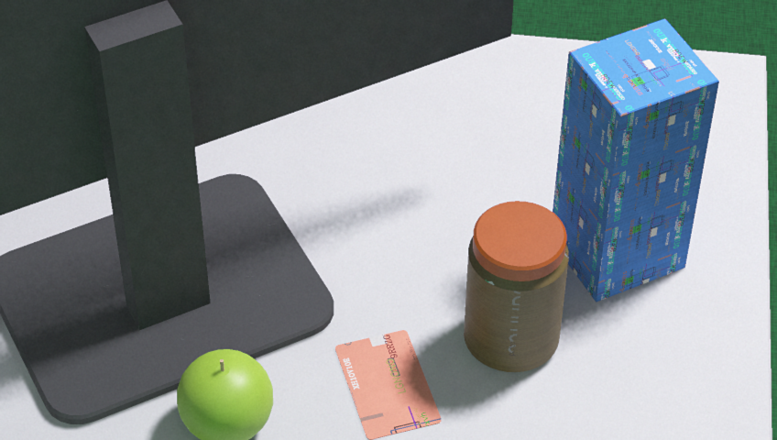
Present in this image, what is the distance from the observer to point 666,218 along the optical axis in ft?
4.487

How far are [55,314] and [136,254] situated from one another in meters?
0.104

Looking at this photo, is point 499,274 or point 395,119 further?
point 395,119

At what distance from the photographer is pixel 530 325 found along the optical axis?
4.312 ft

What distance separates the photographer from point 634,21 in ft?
9.486

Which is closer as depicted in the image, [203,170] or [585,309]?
[585,309]

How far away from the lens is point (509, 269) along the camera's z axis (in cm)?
127.5

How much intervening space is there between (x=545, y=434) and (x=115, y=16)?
41.2 cm

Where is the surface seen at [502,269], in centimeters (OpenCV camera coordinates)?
(7.6, 3.3, 127.7)

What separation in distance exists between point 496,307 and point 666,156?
157 mm

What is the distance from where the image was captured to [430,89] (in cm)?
155.2

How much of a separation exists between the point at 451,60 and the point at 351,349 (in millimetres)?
312

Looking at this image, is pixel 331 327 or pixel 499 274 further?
pixel 331 327

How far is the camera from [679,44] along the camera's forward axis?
1306 millimetres

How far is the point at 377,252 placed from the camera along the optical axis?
1.434 meters

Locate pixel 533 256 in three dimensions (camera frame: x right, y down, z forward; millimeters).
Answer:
(97, 24, 1280)

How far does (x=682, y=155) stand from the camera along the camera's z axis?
132.2 centimetres
